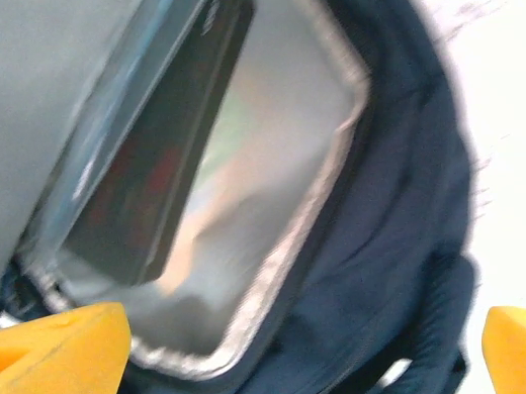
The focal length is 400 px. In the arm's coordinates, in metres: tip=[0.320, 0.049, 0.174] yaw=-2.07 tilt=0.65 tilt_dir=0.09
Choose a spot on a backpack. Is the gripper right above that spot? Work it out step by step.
Backpack: at (376, 287)
Going straight down, the gripper lands at: (387, 262)
Error right in the picture: about -0.005 m
Error up in the picture: about -0.012 m
Picture right, in the arm's axes = (cos(yaw), sin(yaw)) = (cos(-2.07), sin(-2.07)) = (-0.479, -0.878)
Picture up, in the arm's axes = (-sin(yaw), cos(yaw)) = (0.878, -0.479)
Move = error right * picture right + error up * picture up = -0.005 * (-0.479, -0.878) + (-0.012) * (0.878, -0.479) = (-0.008, 0.010) m
Goal = tip + move = (0.320, 0.049) + (-0.008, 0.010) = (0.312, 0.059) m
Length of the move = sqrt((-0.008)^2 + 0.010^2) = 0.013 m
Lined up (within 0.02 m)? 0.013 < 0.02, so yes
